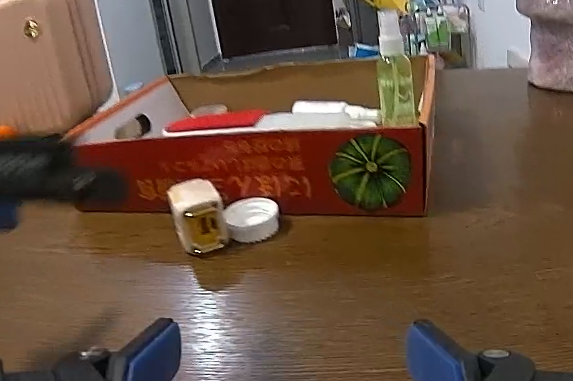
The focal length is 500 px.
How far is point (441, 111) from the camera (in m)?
0.550
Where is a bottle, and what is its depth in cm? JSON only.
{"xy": [393, 66], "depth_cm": 43.6}
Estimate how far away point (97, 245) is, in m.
0.388
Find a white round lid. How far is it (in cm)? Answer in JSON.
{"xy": [251, 218], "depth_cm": 35.8}
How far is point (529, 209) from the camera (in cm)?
34.2
